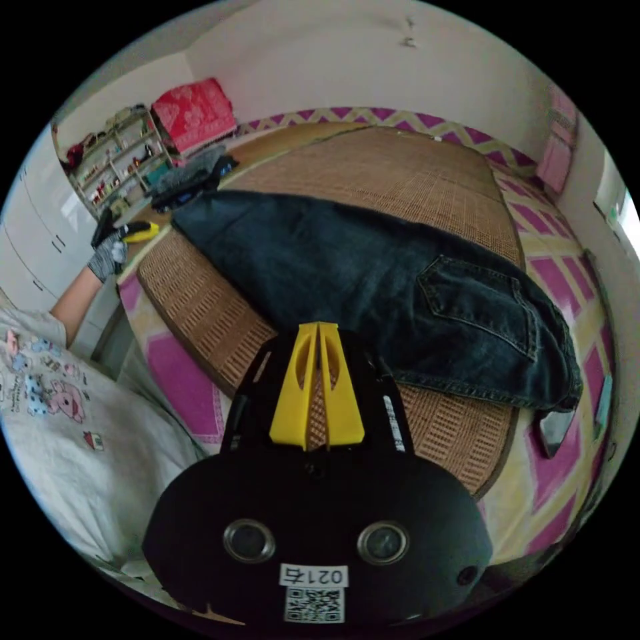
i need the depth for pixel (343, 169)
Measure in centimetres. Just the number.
56.7

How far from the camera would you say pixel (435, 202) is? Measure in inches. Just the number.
16.7

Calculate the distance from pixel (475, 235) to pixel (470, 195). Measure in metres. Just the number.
0.297

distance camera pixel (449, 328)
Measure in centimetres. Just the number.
24.7

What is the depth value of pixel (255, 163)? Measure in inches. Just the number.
29.0

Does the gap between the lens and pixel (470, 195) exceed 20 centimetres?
yes

